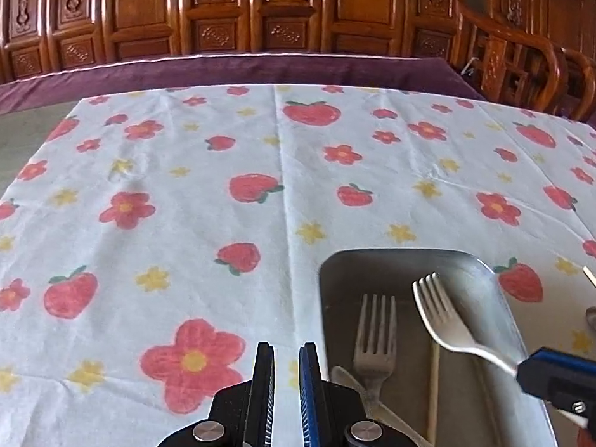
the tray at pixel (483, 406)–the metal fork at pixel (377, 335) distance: 9.1 cm
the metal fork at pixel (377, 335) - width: 2.8 cm
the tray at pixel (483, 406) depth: 22.5 cm
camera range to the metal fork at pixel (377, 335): 25.0 cm
